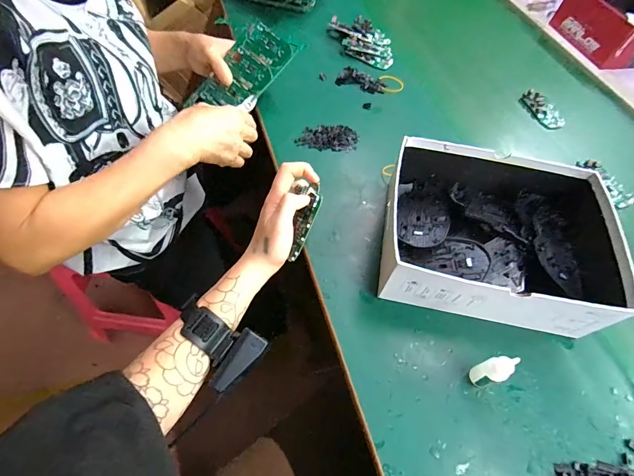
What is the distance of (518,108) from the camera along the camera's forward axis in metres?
0.671

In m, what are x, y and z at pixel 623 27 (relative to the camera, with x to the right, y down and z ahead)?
(0.603, -0.415, 0.700)

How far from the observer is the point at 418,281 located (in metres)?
0.371

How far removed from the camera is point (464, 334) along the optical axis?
0.406m

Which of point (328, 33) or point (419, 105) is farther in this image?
point (328, 33)

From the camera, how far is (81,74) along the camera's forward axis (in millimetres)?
415

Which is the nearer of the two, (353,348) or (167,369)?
(167,369)

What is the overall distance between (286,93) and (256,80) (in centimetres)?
5.4

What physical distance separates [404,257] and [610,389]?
266 mm

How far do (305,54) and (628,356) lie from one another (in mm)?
668

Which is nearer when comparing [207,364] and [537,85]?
[207,364]

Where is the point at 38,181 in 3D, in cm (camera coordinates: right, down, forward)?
(-30.0, -6.1, 38.3)

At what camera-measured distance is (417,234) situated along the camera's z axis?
0.439 m

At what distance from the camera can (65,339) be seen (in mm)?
1328

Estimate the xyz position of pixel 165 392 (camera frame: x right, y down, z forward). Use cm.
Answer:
(-14.6, 14.8, 34.2)

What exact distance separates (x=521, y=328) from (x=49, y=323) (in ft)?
4.826

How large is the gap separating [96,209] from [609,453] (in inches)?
23.75

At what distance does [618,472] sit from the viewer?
0.342m

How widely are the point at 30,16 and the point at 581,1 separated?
0.987 m

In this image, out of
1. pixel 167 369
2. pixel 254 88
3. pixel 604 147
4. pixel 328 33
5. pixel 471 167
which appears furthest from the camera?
pixel 328 33

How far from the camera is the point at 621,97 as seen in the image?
725mm

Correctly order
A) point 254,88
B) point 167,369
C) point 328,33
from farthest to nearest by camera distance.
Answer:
point 328,33, point 254,88, point 167,369

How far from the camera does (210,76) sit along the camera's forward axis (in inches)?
23.53
